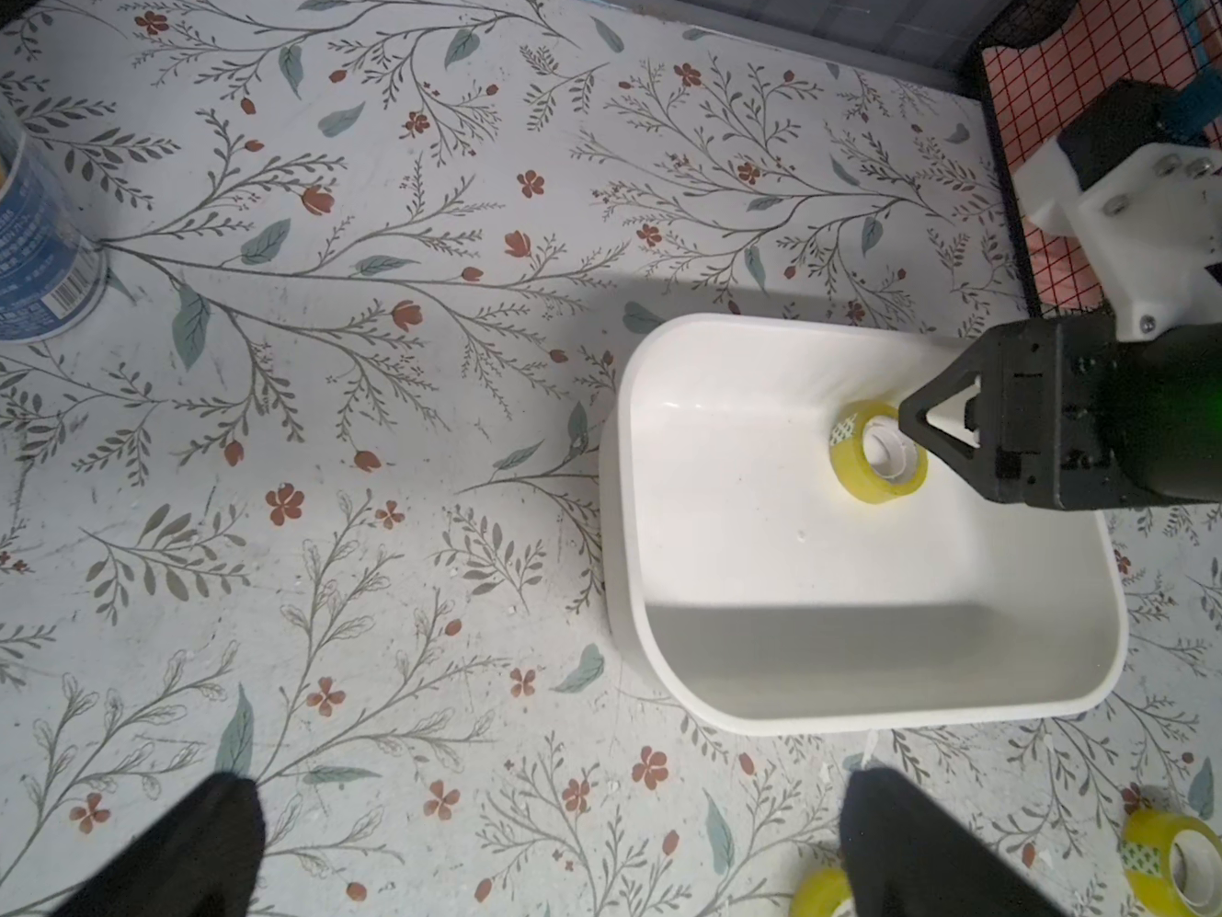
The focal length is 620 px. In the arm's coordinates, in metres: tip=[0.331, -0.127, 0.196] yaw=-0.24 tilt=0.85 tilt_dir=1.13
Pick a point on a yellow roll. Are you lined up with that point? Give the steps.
Yellow roll: pixel (1173, 852)
Spot straight below the gripper: (447, 735)
Gap right in the picture ≈ 0.388 m
Gap up in the picture ≈ -0.058 m
Picture right, in the arm's axes = (cos(yaw), sin(yaw)) = (cos(-0.24), sin(-0.24)) = (0.971, -0.238)
Picture up, in the arm's axes = (-sin(yaw), cos(yaw)) = (0.238, 0.971)
Move = gap right · picture right + gap up · picture up = 0.388 · (0.971, -0.238) + (-0.058) · (0.238, 0.971) = (0.363, -0.149) m
Target = tip + move = (0.331, -0.127) + (0.363, -0.149) = (0.694, -0.276) m
Length of the move = √(0.363² + (-0.149)²) = 0.392 m
Lined up (within 0.02 m)? 0.392 ≥ 0.02, so no
